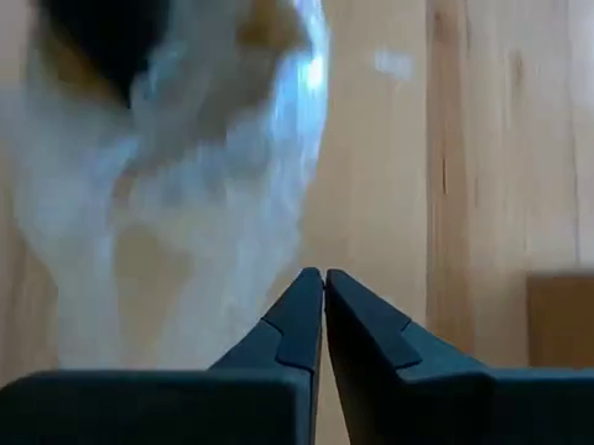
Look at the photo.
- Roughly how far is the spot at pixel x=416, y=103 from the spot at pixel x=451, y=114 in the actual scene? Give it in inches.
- 0.7 inches
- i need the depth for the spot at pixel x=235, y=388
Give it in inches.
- 1.3 inches
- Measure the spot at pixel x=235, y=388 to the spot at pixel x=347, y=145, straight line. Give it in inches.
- 6.9 inches
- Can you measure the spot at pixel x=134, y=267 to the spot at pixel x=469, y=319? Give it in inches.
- 6.6 inches
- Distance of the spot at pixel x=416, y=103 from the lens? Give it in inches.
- 7.9 inches
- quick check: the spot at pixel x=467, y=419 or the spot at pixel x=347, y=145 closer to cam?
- the spot at pixel x=467, y=419
